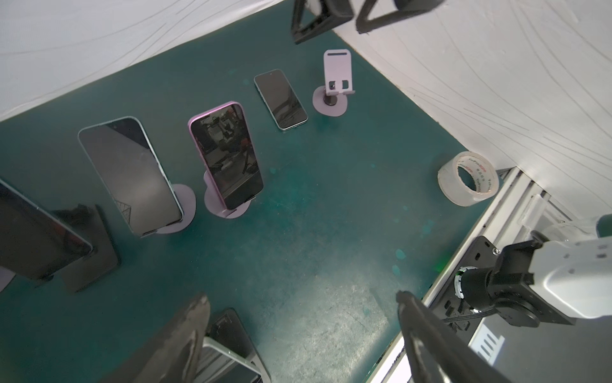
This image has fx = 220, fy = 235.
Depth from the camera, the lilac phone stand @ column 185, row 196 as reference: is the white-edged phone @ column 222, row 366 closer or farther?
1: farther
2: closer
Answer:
2
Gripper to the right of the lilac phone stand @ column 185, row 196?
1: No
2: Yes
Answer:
2
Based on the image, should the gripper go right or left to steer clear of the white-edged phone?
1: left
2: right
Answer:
2
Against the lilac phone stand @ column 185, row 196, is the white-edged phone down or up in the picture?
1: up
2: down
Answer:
2
